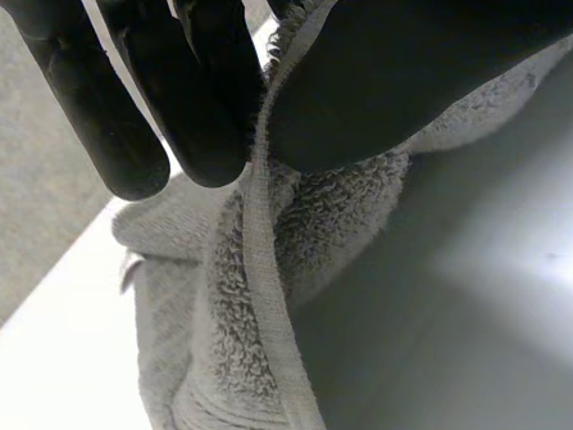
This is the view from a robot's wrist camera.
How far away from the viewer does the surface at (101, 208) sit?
About 663 millimetres.
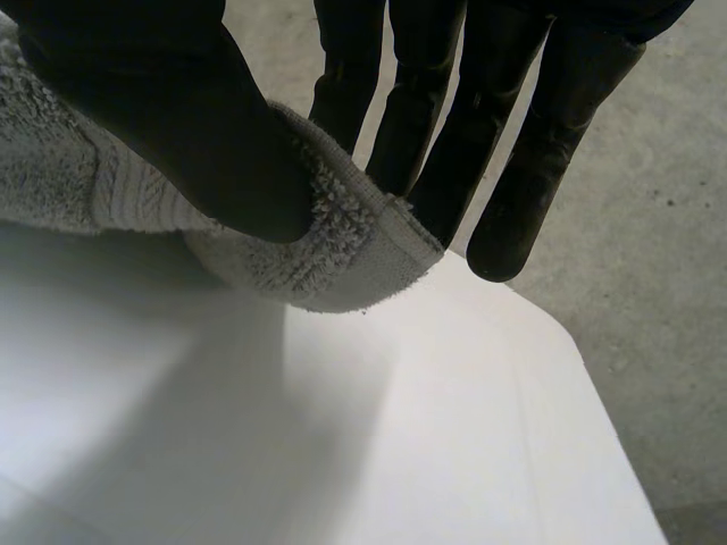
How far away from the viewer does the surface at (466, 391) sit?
About 347 millimetres.
